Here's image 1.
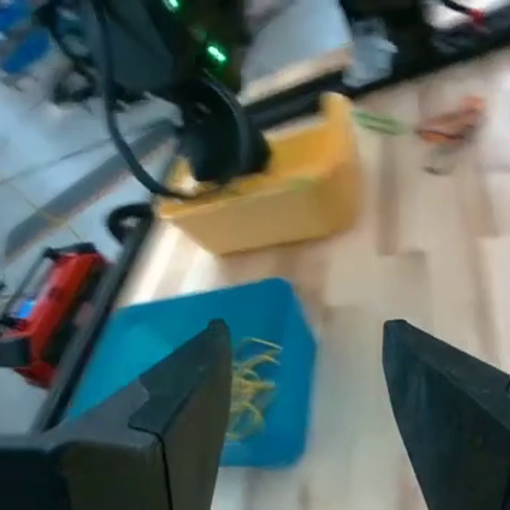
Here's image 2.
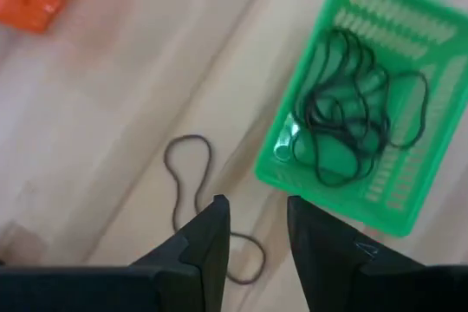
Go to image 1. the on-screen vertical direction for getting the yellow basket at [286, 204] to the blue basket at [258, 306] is down
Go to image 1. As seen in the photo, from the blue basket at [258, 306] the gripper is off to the right.
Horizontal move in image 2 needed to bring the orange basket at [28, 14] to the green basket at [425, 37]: right.
